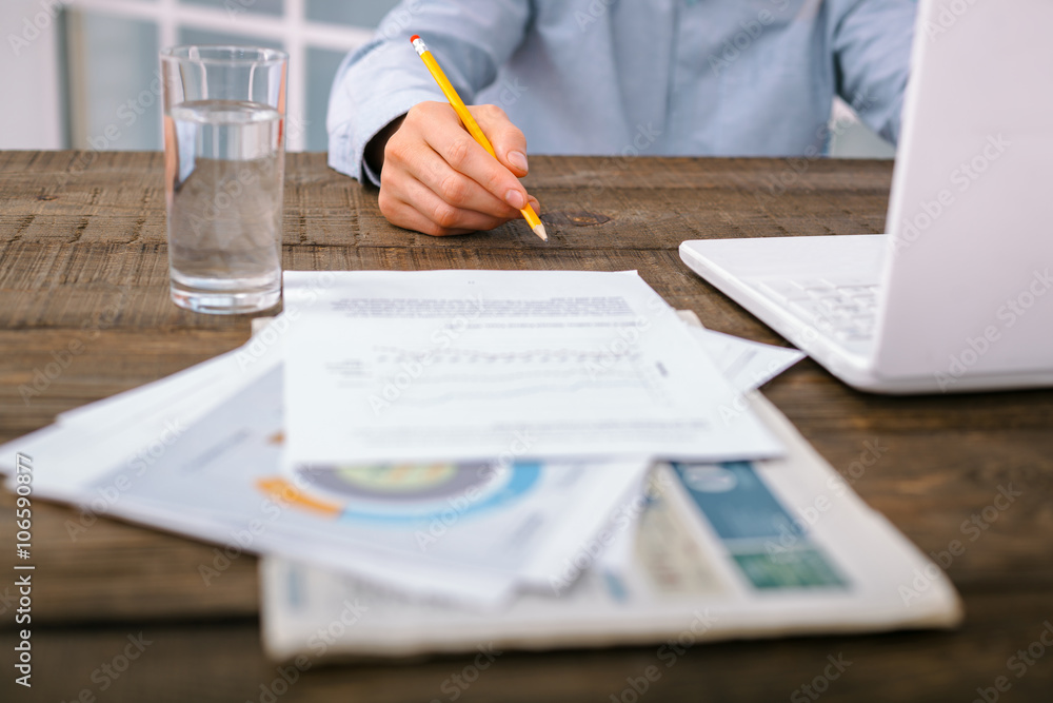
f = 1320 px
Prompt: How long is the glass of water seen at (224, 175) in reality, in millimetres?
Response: Maybe 140 mm.

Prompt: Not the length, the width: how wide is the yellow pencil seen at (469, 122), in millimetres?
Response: 8 mm wide.

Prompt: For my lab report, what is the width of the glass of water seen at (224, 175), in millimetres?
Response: About 62 mm.

